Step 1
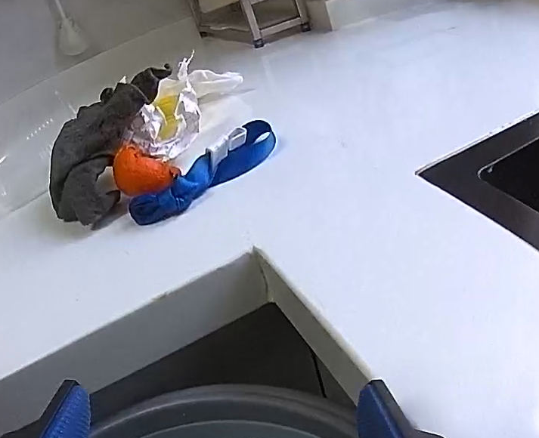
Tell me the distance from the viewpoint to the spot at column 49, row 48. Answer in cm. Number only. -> 63.3
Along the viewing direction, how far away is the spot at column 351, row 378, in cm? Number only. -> 16.6
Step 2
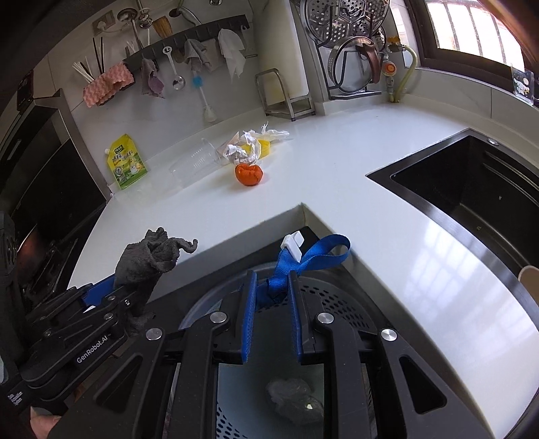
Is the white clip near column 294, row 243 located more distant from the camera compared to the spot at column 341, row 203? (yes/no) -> No.
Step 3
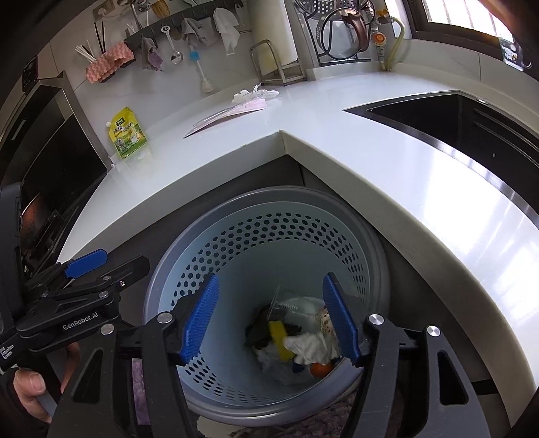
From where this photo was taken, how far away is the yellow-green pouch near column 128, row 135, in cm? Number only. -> 57.5
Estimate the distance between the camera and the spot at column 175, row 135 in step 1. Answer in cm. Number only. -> 31.2
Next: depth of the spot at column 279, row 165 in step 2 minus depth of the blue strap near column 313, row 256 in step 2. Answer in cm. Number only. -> 18.7
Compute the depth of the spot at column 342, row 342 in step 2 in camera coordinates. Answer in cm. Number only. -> 6.1
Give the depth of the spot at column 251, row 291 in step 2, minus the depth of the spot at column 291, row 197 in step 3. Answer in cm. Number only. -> -15.6
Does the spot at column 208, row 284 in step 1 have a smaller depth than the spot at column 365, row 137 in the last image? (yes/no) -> No.
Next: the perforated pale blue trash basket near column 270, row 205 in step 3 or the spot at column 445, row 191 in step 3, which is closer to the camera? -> spot at column 445, row 191 in step 3
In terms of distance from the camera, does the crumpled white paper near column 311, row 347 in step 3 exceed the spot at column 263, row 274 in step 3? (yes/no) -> No.
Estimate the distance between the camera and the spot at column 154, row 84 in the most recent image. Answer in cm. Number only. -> 52.0
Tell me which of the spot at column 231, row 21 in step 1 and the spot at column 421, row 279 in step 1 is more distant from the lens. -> spot at column 231, row 21 in step 1
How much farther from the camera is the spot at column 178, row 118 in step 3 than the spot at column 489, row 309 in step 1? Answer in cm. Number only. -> 47.8
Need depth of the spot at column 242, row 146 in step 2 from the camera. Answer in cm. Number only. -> 32.2
